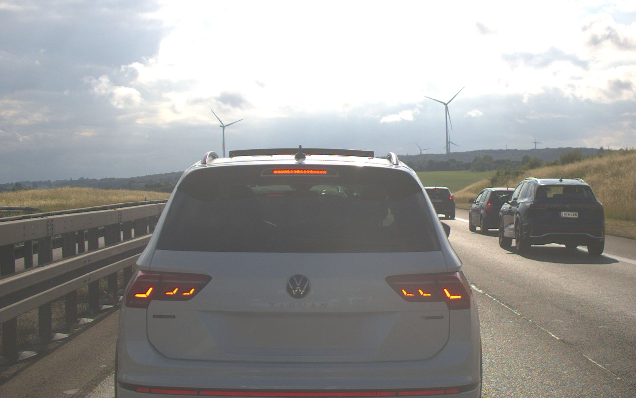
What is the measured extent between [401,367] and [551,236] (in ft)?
62.9

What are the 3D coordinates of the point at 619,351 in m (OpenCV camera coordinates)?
(2.75, 1.41, 10.28)

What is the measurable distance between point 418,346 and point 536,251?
776 inches

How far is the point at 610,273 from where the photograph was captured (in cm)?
1946

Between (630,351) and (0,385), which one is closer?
(0,385)

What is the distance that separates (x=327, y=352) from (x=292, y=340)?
28cm

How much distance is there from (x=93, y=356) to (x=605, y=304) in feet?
23.7

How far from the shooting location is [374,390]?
5.25m

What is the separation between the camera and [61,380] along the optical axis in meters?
8.83

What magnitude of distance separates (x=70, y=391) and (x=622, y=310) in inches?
301

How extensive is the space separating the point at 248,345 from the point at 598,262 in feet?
59.6

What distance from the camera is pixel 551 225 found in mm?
23699

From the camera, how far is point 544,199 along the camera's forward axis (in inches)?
933

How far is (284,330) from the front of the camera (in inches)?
202

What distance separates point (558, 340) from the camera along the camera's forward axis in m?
10.9

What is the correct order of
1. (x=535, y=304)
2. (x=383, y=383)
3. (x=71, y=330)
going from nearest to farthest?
(x=383, y=383), (x=71, y=330), (x=535, y=304)

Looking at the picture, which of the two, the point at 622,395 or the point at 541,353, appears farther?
the point at 541,353

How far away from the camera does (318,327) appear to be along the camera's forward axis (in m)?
5.18

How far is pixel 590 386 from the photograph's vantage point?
8.32 metres

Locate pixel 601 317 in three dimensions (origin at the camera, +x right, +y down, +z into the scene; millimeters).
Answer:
(3248, 1378, 12913)

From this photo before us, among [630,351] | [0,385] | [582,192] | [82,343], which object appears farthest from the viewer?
[582,192]

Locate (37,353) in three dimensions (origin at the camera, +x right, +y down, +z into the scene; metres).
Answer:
(-2.69, 1.52, 10.97)

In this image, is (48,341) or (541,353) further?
(48,341)
